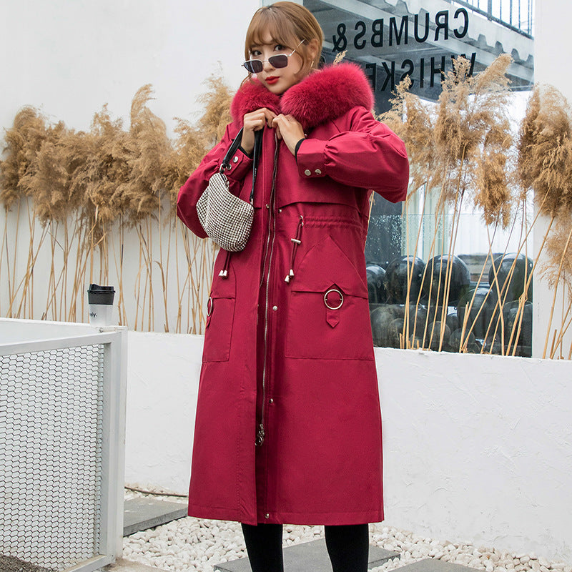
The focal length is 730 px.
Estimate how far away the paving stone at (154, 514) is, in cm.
292.4
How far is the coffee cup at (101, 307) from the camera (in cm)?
228.9
